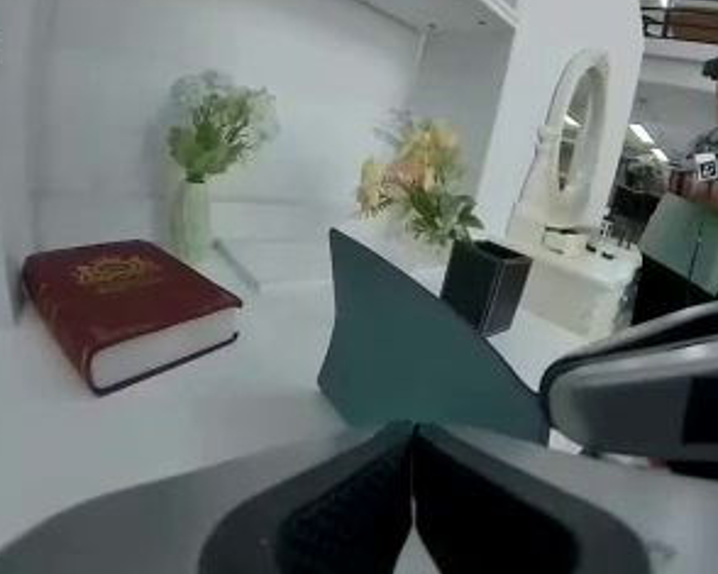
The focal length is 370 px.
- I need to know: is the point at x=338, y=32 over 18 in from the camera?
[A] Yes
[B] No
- A
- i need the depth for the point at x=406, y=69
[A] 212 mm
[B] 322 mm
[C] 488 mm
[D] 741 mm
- D
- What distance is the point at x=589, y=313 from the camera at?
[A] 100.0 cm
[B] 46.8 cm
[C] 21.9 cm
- A
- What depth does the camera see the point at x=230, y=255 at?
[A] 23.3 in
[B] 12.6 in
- A
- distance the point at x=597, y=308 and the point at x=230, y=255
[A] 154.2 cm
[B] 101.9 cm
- B
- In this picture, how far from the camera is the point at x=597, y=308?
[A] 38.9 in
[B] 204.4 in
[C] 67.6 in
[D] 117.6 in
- A
